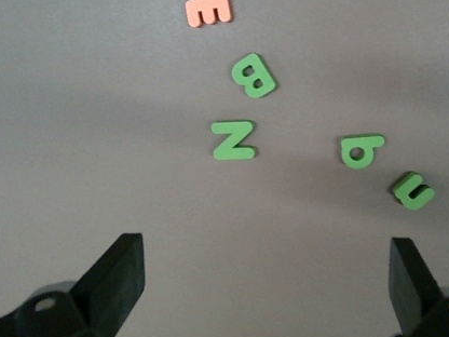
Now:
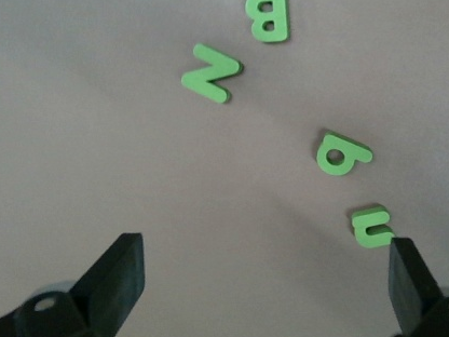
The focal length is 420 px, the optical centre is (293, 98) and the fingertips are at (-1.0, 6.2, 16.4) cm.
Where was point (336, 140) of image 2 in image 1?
[351, 141]
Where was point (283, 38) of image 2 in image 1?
[273, 87]
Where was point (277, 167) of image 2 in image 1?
[318, 183]
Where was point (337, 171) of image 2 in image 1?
[363, 163]
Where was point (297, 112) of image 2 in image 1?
[311, 135]
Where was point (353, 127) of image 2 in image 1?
[359, 124]
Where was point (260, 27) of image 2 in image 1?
[252, 87]
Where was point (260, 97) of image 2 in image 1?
[279, 138]
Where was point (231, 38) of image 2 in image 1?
[234, 106]
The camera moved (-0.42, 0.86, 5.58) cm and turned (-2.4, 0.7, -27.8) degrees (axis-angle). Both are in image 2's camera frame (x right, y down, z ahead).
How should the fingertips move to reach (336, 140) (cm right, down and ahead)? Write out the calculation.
In image 1: (351, 141)
Lens distortion: small
With the camera's turn undone = (351, 141) rotated by (2.4, -0.7, 27.8) degrees = (323, 145)
Parallax in x = 323 − 336 = -13 px
Pixels from centre = 323 − 293 = 30 px
Depth = (focal length × move right − pixels from centre × move ahead) / parallax = (420 × (-0.42) − 30 × 5.58) / (-13) = (-176.4 − 167.4) / (-13) = -343.8 / (-13) = 26.4 cm
Right of the camera = (x − centre x) × depth / focal length = (336 − 293) × 26.4 / 420 = 2.7 cm
Down from the camera = (y − centre y) × depth / focal length = (140 − 98) × 26.4 / 420 = 2.6 cm
From the fingertips = (right, down, depth) − fingertips = (2.7, 2.6, 26.4) − (-1.0, 6.2, 16.4) = (3.7, -3.6, 10.0) cm
Between the fingers? no
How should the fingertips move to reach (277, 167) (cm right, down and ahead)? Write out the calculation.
In image 1: (318, 183)
Lens distortion: small
With the camera's turn undone = (318, 183) rotated by (2.4, -0.7, 27.8) degrees = (275, 166)
Parallax in x = 275 − 277 = -2 px, too small to triangulate
Depth by eye ≈ 27.7 cm
Right of the camera = (x − centre x) × depth / focal length = (277 − 293) × 27.7 / 420 = -1.1 cm
Down from the camera = (y − centre y) × depth / focal length = (167 − 98) × 27.7 / 420 = 4.6 cm
From the fingertips = (right, down, depth) − fingertips = (-1.1, 4.6, 27.7) − (-1.0, 6.2, 16.4) = (-0.1, -1.6, 11.3) cm
Between the fingers? no
